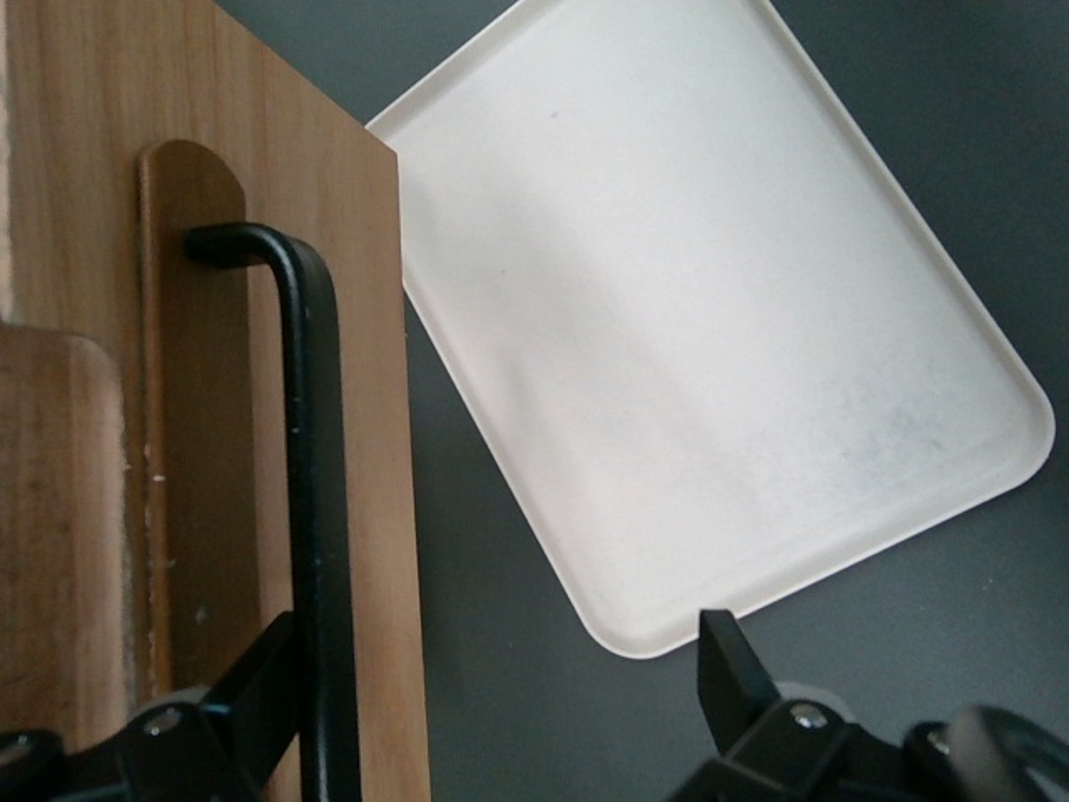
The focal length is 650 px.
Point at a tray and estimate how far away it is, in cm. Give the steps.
Position in the image: (732, 376)
Opposite edges: (466, 403), (891, 178)
Apparent span = sqrt((891 - 466)^2 + (403 - 178)^2) = 481 px
Physical span: about 27.1 cm
Depth = focal length * physical span / apparent span = 650 * 27.1 / 481 = 36.6 cm
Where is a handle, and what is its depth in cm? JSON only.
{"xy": [318, 513], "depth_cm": 13.2}
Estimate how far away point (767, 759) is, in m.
0.09
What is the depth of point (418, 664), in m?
0.22
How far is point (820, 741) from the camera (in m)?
0.09
